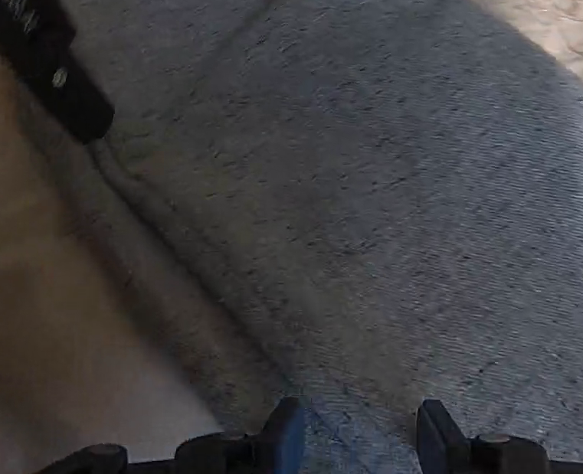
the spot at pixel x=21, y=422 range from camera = 0.176 m
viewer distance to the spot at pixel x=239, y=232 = 0.189 m
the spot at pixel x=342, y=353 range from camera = 0.164 m
